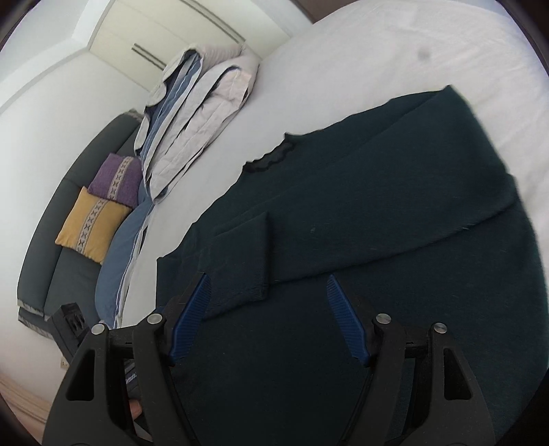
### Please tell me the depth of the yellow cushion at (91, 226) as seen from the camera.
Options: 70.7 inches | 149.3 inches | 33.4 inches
33.4 inches

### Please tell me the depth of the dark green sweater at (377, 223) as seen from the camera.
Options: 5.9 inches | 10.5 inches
5.9 inches

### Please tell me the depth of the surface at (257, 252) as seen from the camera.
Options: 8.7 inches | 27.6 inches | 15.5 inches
8.7 inches

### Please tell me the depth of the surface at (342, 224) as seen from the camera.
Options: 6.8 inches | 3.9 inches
6.8 inches

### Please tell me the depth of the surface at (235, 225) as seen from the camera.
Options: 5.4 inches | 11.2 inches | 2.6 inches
11.2 inches

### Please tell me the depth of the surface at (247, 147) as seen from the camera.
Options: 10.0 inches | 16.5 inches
16.5 inches

